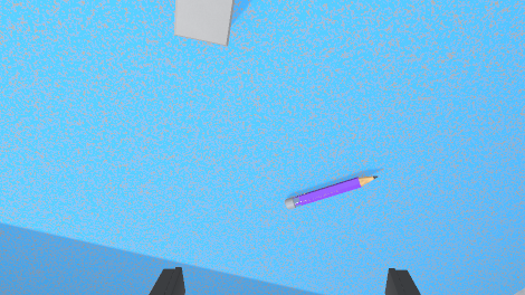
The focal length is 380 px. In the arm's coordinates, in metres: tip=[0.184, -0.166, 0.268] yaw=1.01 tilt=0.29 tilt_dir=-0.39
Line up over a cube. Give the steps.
Cube: at (204, 5)
Where the gripper would land: (273, 66)
Offset right in the picture ≈ -0.038 m
Offset up in the picture ≈ 0.053 m
Picture right, in the arm's axes = (cos(yaw), sin(yaw)) = (cos(1.01), sin(1.01)) = (0.532, 0.847)
Picture up, in the arm's axes = (-sin(yaw), cos(yaw)) = (-0.847, 0.532)
Move = offset right · picture right + offset up · picture up = -0.038 · (0.532, 0.847) + 0.053 · (-0.847, 0.532) = (-0.065, -0.004) m
Goal = tip + move = (0.184, -0.166) + (-0.065, -0.004) = (0.119, -0.170) m
Length of the move = √((-0.065)² + (-0.004)²) = 0.065 m
Lined up already (within 0.02 m)? 0.065 ≥ 0.02, so no
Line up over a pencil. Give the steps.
Pencil: at (327, 191)
Where the gripper would land: (273, 66)
Offset right in the picture ≈ 0.047 m
Offset up in the picture ≈ -0.118 m
Picture right, in the arm's axes = (cos(yaw), sin(yaw)) = (cos(1.01), sin(1.01)) = (0.532, 0.847)
Picture up, in the arm's axes = (-sin(yaw), cos(yaw)) = (-0.847, 0.532)
Move = offset right · picture right + offset up · picture up = 0.047 · (0.532, 0.847) + (-0.118) · (-0.847, 0.532) = (0.125, -0.023) m
Goal = tip + move = (0.184, -0.166) + (0.125, -0.023) = (0.309, -0.189) m
Length of the move = √(0.125² + (-0.023)²) = 0.127 m
Lined up already (within 0.02 m)? 0.127 ≥ 0.02, so no
